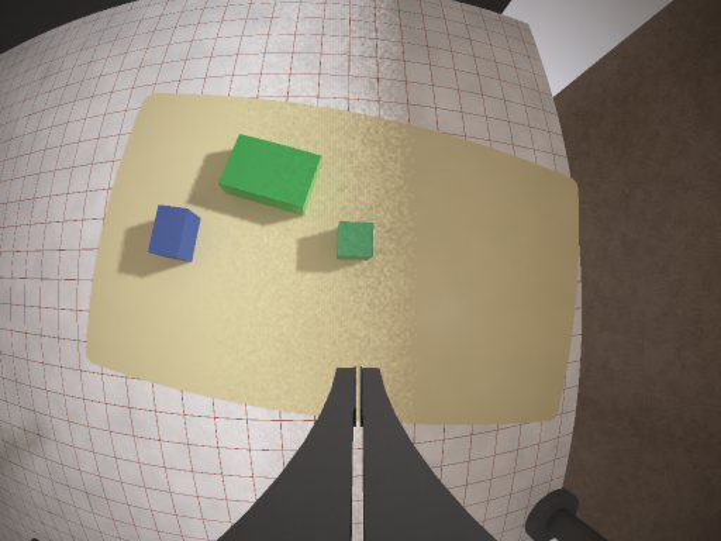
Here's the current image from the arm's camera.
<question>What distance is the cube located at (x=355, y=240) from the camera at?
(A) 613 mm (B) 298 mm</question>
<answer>B</answer>
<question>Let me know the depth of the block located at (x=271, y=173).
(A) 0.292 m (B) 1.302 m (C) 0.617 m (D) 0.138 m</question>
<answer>A</answer>
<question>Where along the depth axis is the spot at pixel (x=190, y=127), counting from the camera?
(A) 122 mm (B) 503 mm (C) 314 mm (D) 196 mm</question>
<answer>C</answer>
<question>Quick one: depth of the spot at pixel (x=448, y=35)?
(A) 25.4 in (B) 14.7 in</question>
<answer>B</answer>
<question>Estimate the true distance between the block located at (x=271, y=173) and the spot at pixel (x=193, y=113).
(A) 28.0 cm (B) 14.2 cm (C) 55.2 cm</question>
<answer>B</answer>
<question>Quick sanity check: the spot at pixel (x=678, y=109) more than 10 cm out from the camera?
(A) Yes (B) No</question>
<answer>A</answer>
